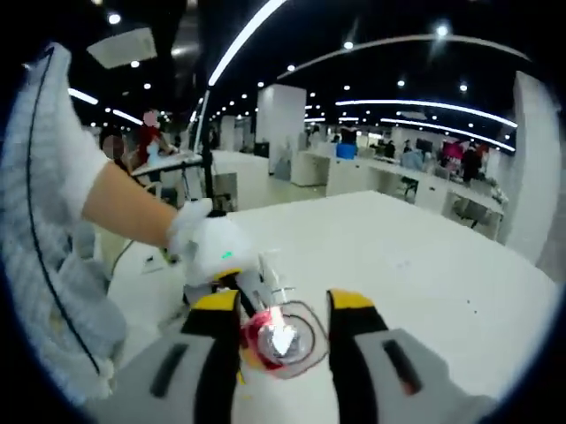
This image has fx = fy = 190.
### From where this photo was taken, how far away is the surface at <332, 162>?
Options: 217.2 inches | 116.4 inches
116.4 inches

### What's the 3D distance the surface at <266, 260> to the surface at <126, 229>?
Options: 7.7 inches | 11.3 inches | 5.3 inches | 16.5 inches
11.3 inches

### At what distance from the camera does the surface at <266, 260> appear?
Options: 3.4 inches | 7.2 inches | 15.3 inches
15.3 inches

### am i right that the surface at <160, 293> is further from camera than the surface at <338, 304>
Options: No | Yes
Yes

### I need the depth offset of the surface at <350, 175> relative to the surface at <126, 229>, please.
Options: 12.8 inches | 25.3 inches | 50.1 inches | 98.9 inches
98.9 inches

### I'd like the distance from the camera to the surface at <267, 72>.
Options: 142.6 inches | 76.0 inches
142.6 inches

